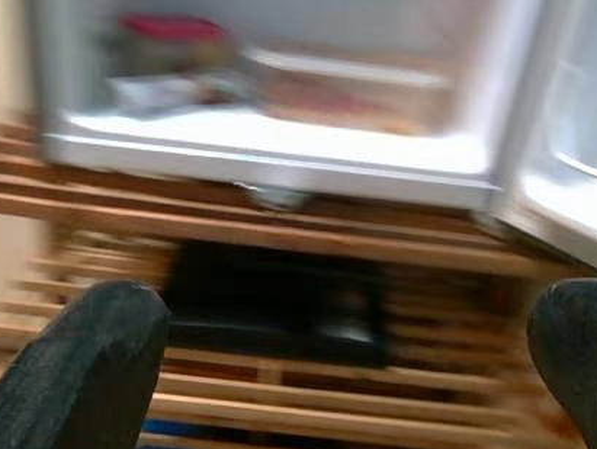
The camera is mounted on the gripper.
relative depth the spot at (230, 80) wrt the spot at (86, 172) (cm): 8.4
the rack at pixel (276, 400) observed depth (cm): 55.1
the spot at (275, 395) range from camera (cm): 55.0
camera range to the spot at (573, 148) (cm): 36.8
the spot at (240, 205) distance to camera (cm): 51.8
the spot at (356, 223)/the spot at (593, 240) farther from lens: spot at (356, 223)
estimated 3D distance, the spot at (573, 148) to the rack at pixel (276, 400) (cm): 34.3
